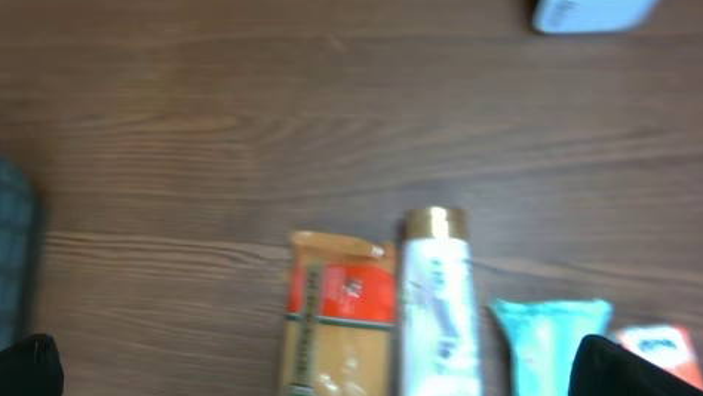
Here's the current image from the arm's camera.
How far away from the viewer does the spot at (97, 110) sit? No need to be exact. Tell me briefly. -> About 0.47 metres.
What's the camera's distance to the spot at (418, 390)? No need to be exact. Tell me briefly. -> Maybe 0.36 metres.
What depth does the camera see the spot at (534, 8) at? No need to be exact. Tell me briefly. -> I'd say 0.47 metres.
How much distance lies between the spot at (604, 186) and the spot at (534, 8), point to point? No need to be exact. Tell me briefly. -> Best guess: 0.18 metres.
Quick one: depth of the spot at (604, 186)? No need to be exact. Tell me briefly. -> Approximately 0.43 metres.
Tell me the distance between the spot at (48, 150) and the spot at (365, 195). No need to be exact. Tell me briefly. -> Estimated: 0.32 metres.
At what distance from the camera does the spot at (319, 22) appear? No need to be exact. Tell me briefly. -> Estimated at 0.48 metres.
